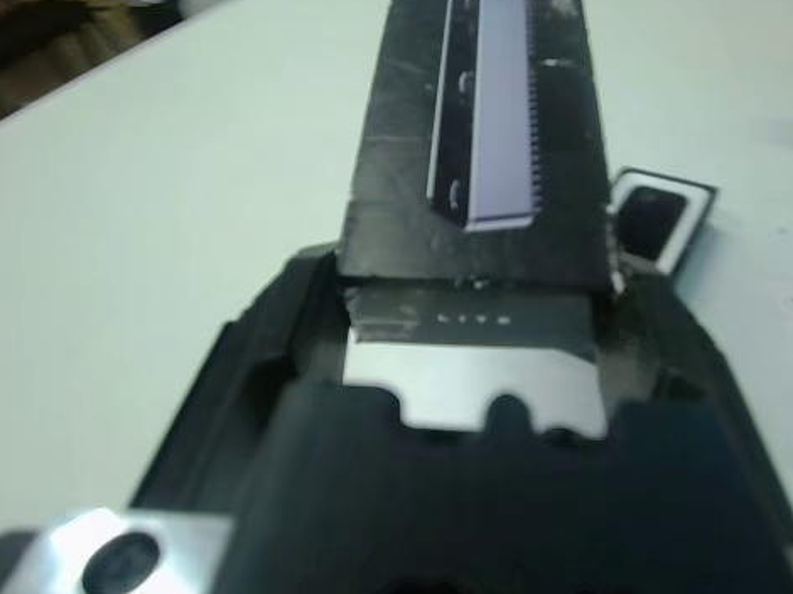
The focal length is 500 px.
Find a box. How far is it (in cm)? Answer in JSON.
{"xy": [481, 189], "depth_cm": 10.5}
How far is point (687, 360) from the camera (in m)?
0.076
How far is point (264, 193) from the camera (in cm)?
33.8
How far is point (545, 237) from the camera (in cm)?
9.9
